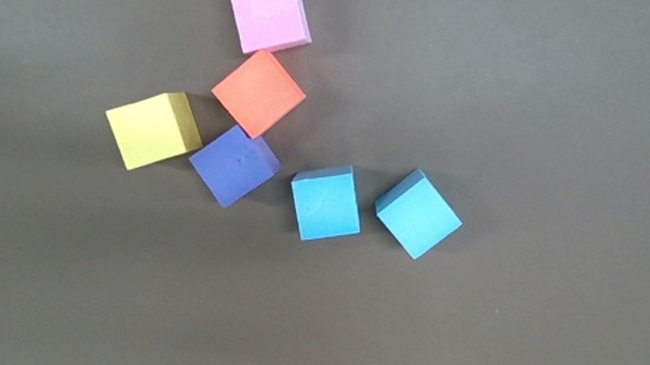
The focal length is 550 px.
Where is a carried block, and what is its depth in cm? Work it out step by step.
Location: (154, 128)
Edges: (115, 141), (194, 117)
Apparent size = √((194 − 115)² + (141 − 117)²) = 83 px
Physical size ≈ 7.9 cm
Depth = focal length × physical size / apparent size = 550 × 7.9 / 83 = 52.3 cm
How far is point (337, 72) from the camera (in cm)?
56.2
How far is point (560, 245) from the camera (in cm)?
59.0
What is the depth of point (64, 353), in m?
0.634
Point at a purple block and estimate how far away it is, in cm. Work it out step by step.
Location: (236, 164)
Edges: (218, 138), (253, 188)
Apparent size = √((253 − 218)² + (188 − 138)²) = 61 px
Physical size ≈ 5.8 cm
Depth = focal length × physical size / apparent size = 550 × 5.8 / 61 = 52.3 cm
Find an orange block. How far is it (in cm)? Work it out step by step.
Location: (257, 90)
Edges: (233, 115), (286, 70)
Apparent size = √((286 − 233)² + (115 − 70)²) = 70 px
Physical size ≈ 6.5 cm
Depth = focal length × physical size / apparent size = 550 × 6.5 / 70 = 51.1 cm
